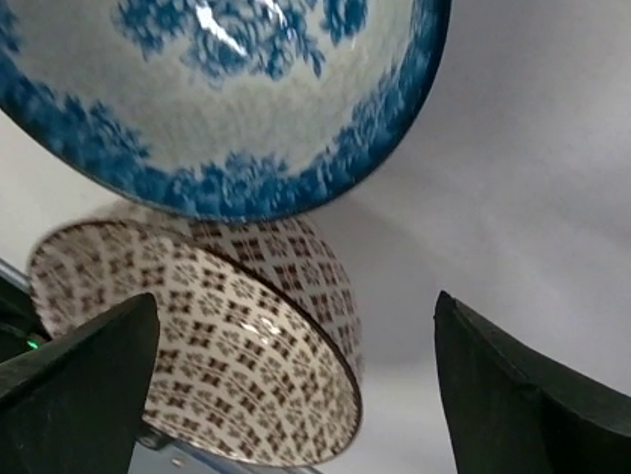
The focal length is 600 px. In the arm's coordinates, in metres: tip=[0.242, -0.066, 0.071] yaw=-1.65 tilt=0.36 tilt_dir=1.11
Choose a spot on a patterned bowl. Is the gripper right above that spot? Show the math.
Patterned bowl: pixel (219, 41)
Spot straight below the gripper: (297, 298)
Gap right in the image ≈ -0.038 m
Gap up in the image ≈ 0.044 m
Image right, in the arm's axes = (cos(yaw), sin(yaw)) = (cos(-1.65), sin(-1.65)) = (-0.079, -0.997)
Image up, in the arm's axes = (-sin(yaw), cos(yaw)) = (0.997, -0.079)
Move = gap right · image right + gap up · image up = -0.038 · (-0.079, -0.997) + 0.044 · (0.997, -0.079) = (0.047, 0.034) m
New position = tip + move = (0.242, -0.066) + (0.047, 0.034) = (0.289, -0.032) m
Distance to move = √(0.047² + 0.034²) = 0.058 m
Lined up (within 0.02 m)? 0.058 ≥ 0.02, so no
